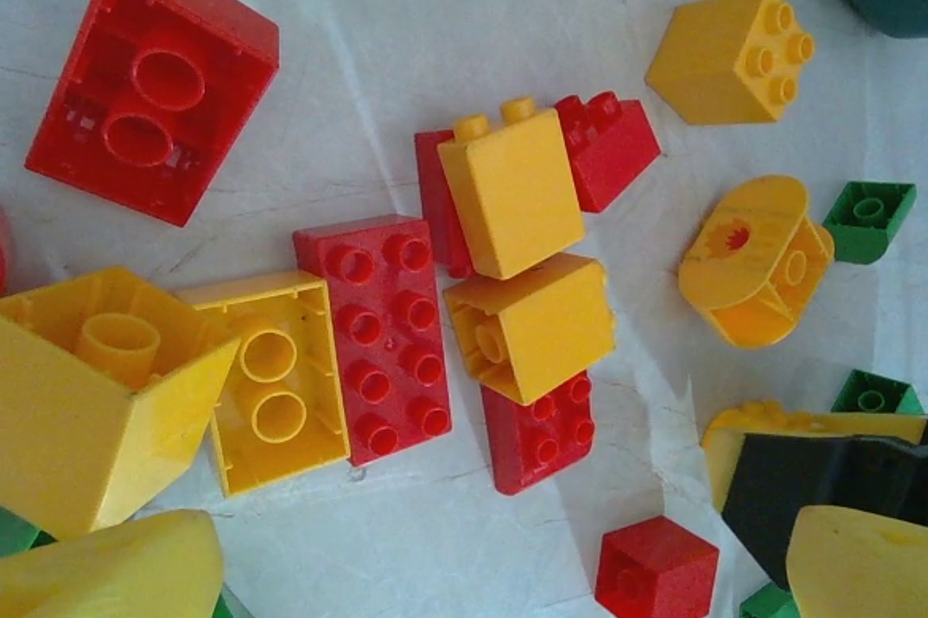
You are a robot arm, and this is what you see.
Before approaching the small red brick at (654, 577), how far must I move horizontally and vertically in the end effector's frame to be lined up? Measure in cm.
6 cm to the right / 13 cm down
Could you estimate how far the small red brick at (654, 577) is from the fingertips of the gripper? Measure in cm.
17 cm
